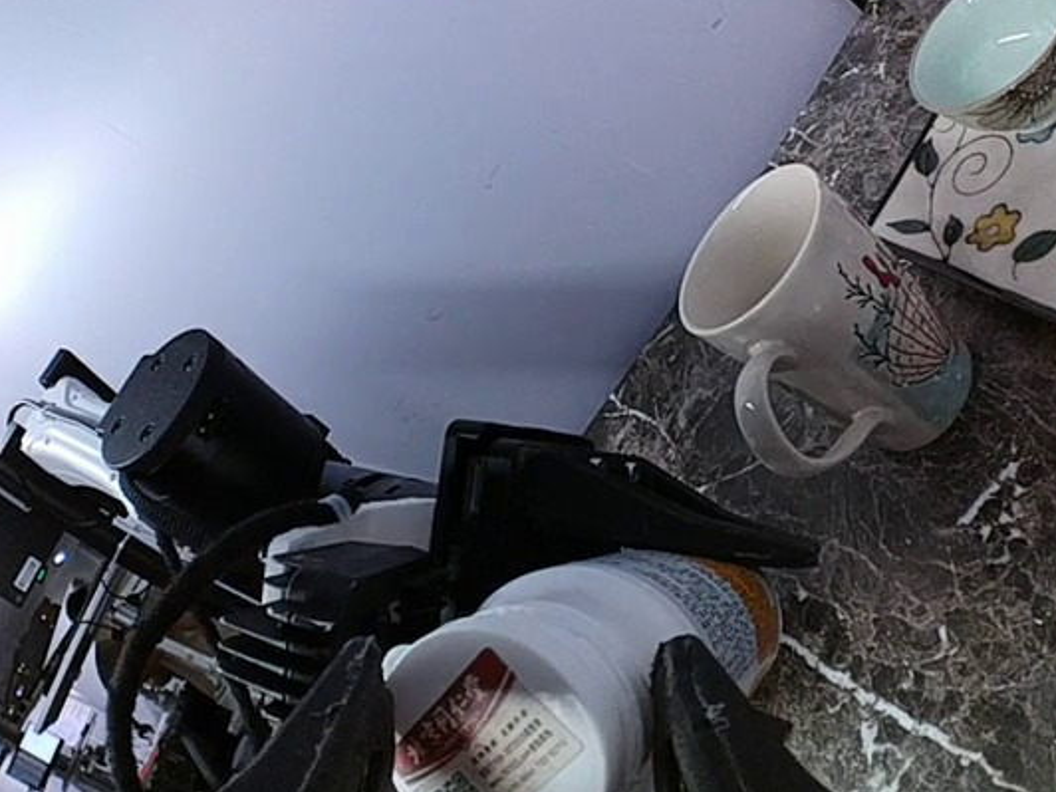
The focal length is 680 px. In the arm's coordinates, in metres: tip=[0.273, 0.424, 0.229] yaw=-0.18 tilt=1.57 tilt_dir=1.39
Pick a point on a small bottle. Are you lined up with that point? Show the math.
Small bottle: at (521, 699)
Spot straight below the gripper: (524, 670)
Offset right in the picture ≈ 0.004 m
Offset up in the picture ≈ -0.008 m
Picture right, in the arm's axes = (cos(yaw), sin(yaw)) = (cos(-0.18), sin(-0.18)) = (0.984, -0.179)
Picture up, in the arm's axes = (-sin(yaw), cos(yaw)) = (0.179, 0.984)
Move = offset right × picture right + offset up × picture up = 0.004 × (0.984, -0.179) + (-0.008) × (0.179, 0.984) = (0.003, -0.009) m
New position = tip + move = (0.273, 0.424) + (0.003, -0.009) = (0.276, 0.415) m
Distance to move = √(0.003² + (-0.009)²) = 0.009 m
Lined up (within 0.02 m)? 0.009 < 0.02, so yes
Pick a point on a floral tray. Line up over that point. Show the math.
Floral tray: at (1045, 219)
Spot straight below the gripper: (524, 670)
Offset right in the picture ≈ 0.170 m
Offset up in the picture ≈ 0.214 m
Picture right, in the arm's axes = (cos(yaw), sin(yaw)) = (cos(-0.18), sin(-0.18)) = (0.984, -0.179)
Picture up, in the arm's axes = (-sin(yaw), cos(yaw)) = (0.179, 0.984)
Move = offset right × picture right + offset up × picture up = 0.170 × (0.984, -0.179) + 0.214 × (0.179, 0.984) = (0.206, 0.180) m
New position = tip + move = (0.273, 0.424) + (0.206, 0.180) = (0.479, 0.604) m
Distance to move = √(0.206² + 0.180²) = 0.274 m
Lined up already (within 0.02 m)? 0.274 ≥ 0.02, so no
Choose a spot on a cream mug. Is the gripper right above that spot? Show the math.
Cream mug: at (792, 288)
Spot straight below the gripper: (524, 670)
Offset right in the picture ≈ 0.053 m
Offset up in the picture ≈ 0.170 m
Picture right, in the arm's axes = (cos(yaw), sin(yaw)) = (cos(-0.18), sin(-0.18)) = (0.984, -0.179)
Picture up, in the arm's axes = (-sin(yaw), cos(yaw)) = (0.179, 0.984)
Move = offset right × picture right + offset up × picture up = 0.053 × (0.984, -0.179) + 0.170 × (0.179, 0.984) = (0.083, 0.158) m
New position = tip + move = (0.273, 0.424) + (0.083, 0.158) = (0.356, 0.582) m
Distance to move = √(0.083² + 0.158²) = 0.178 m
Lined up (within 0.02 m)? 0.178 ≥ 0.02, so no
